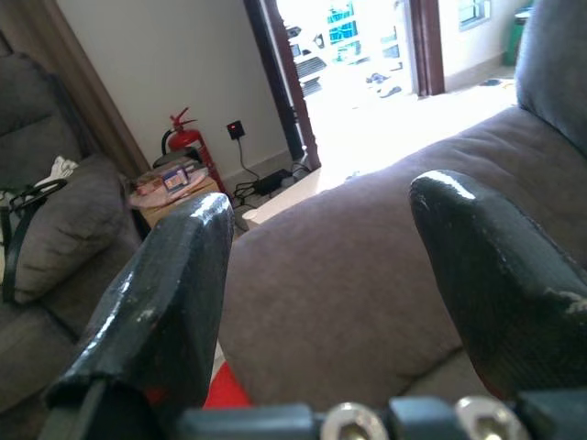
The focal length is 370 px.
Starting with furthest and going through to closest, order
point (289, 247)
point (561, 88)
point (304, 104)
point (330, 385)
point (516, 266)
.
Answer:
point (304, 104)
point (561, 88)
point (289, 247)
point (330, 385)
point (516, 266)

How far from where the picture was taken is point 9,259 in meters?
0.786

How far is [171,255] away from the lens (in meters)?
0.064

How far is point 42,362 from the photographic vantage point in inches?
32.50

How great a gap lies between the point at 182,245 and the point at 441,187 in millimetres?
60

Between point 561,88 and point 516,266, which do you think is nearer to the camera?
point 516,266

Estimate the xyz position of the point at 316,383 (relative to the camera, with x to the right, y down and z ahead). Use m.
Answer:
(0.023, 0.164, 0.358)

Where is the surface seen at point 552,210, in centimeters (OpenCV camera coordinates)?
(32.1, -0.7, 45.2)

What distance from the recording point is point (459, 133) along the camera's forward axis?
0.589m

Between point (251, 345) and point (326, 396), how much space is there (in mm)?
91

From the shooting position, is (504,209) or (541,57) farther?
(541,57)

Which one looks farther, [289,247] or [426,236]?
[289,247]

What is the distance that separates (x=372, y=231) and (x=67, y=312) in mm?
760

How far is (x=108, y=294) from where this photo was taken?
60mm

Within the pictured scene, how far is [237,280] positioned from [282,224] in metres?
0.100

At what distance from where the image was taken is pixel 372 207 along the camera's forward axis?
0.461 metres

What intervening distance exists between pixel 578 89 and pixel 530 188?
157 millimetres

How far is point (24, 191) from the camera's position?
39.86 inches

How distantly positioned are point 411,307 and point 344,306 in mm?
71

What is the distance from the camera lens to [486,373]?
0.072 metres

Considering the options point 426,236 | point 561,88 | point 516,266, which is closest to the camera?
point 516,266

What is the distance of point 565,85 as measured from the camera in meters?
0.503

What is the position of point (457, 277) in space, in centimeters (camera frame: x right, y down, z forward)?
(3.5, 1.3, 7.8)
